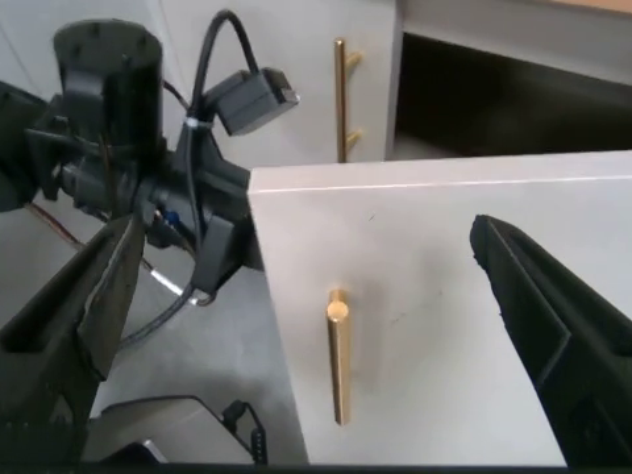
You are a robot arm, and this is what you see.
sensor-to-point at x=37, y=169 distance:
307 millimetres
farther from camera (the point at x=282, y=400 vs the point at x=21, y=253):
the point at x=282, y=400
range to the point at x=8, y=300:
689 millimetres
